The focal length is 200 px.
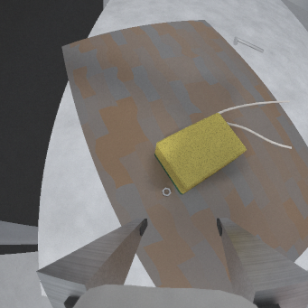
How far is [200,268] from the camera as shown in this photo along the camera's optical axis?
202 millimetres

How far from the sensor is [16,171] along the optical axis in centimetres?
56.2

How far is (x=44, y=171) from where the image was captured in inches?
9.29

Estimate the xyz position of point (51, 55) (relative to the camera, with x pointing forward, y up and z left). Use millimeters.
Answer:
(715, 425, 465)

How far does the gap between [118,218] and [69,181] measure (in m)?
0.08

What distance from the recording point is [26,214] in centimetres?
60.5

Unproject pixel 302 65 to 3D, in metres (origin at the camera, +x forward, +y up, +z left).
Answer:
(0.395, 0.259, -0.393)

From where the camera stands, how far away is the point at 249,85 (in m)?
0.33

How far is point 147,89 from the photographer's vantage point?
29.7 cm

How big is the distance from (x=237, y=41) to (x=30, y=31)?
66.4 cm

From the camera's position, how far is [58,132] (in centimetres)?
25.9

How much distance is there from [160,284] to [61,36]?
3.316 ft

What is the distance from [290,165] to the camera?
0.27 meters

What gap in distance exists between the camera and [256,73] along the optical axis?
1.127 ft

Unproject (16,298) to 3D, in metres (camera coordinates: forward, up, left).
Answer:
(0.675, -0.723, 0.784)

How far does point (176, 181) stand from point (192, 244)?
0.08 m
